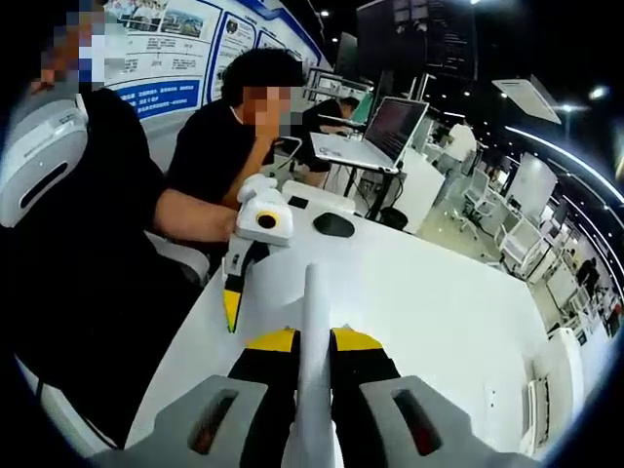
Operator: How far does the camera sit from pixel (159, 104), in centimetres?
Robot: Approximately 92.6 centimetres.
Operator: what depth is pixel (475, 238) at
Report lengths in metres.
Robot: The camera is 2.699 metres from pixel (475, 238).
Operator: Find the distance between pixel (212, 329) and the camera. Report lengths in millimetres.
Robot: That's 248 millimetres.
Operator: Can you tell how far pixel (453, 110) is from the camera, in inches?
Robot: Its depth is about 147.1 inches.
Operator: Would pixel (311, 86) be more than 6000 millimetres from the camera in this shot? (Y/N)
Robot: N.
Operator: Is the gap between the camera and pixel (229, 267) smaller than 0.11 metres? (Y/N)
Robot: N.
